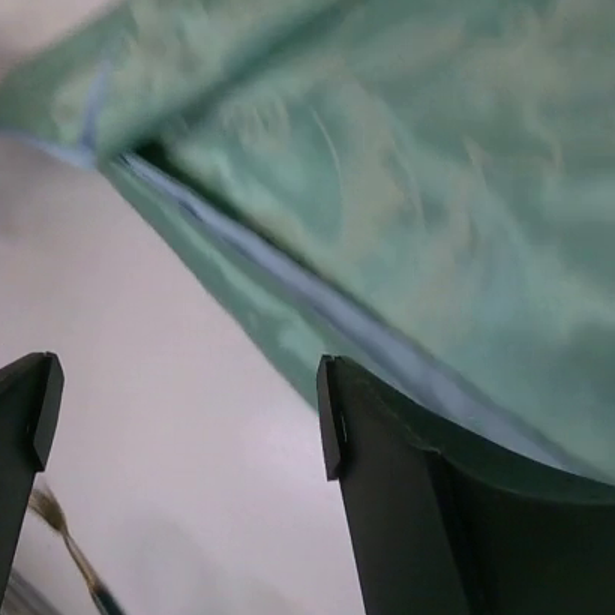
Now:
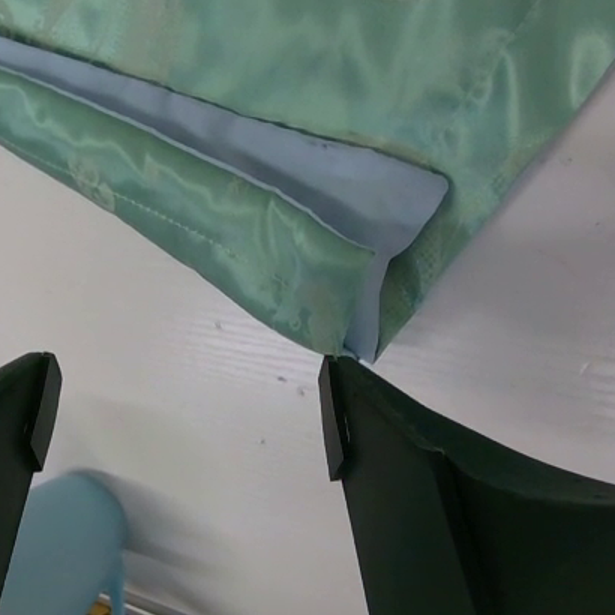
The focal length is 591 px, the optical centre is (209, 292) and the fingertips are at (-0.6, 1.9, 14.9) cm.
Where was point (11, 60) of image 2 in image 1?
[293, 283]
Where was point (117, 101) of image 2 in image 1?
[383, 354]
